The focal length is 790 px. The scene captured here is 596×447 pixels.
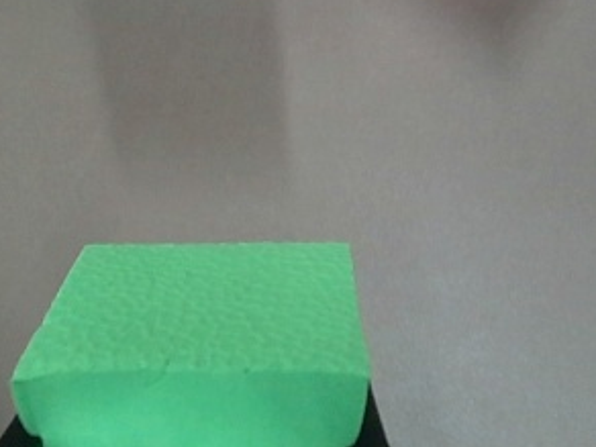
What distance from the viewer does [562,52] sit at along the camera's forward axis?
285 millimetres

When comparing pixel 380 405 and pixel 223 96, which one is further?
pixel 380 405

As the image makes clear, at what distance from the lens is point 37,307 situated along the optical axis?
31.8 centimetres

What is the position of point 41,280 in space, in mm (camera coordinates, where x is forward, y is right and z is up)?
(315, -103, -23)

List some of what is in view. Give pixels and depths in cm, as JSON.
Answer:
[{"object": "green cube", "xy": [190, 423], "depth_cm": 12.5}]

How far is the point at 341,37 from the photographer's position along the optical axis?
0.939 ft

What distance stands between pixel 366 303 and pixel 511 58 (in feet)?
0.351

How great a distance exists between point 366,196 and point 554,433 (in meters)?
0.120

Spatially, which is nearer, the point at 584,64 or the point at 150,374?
the point at 150,374

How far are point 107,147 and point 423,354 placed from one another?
146mm

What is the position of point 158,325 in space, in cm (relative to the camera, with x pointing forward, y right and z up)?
(13.6, -2.4, -1.7)

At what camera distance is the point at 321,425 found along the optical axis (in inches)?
4.93

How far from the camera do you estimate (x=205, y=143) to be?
29.8cm

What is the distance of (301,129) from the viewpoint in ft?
0.970

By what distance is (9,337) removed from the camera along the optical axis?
322mm

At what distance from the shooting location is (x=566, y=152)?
294 mm
